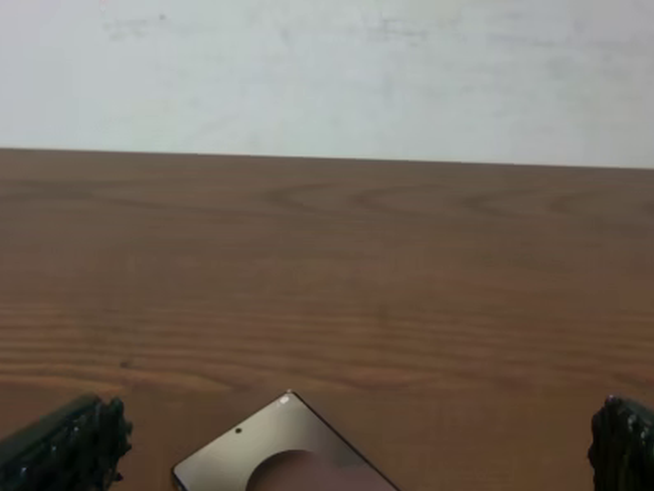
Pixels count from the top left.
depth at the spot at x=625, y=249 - 46.9 cm
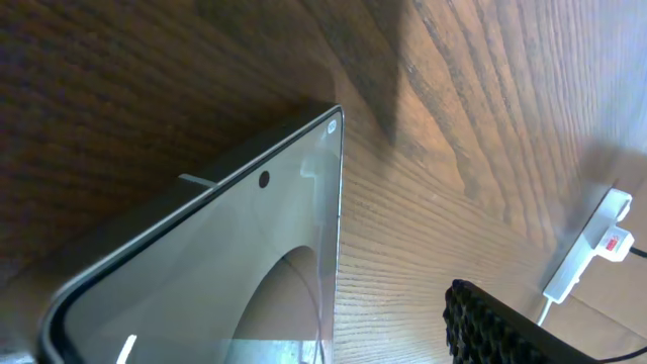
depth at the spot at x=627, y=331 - 77.1 cm
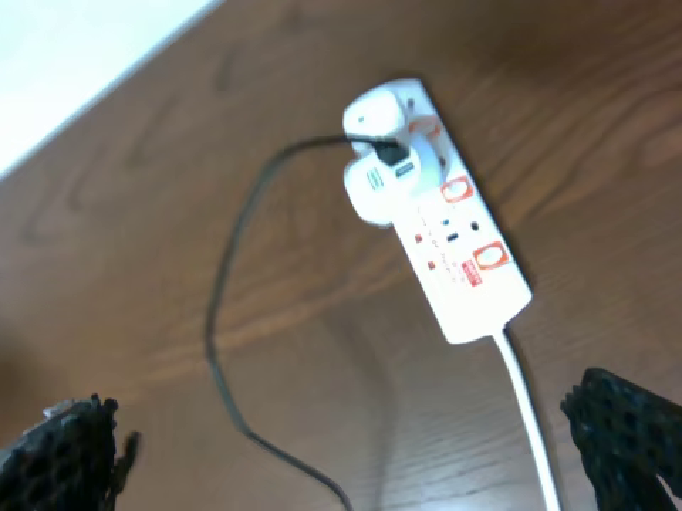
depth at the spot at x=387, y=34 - 39.9 cm
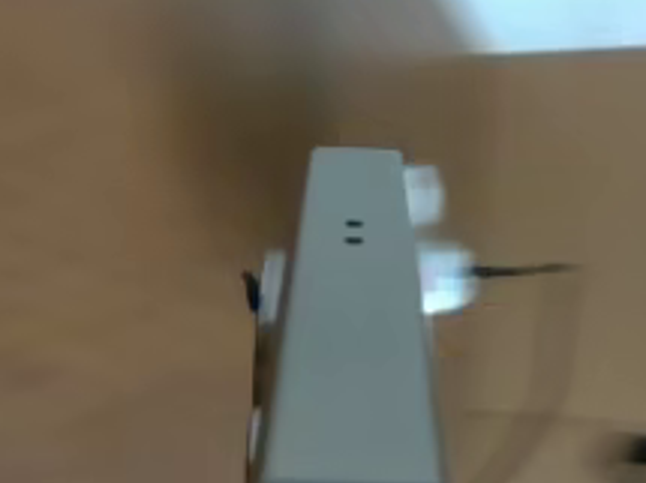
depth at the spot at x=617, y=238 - 106.4 cm
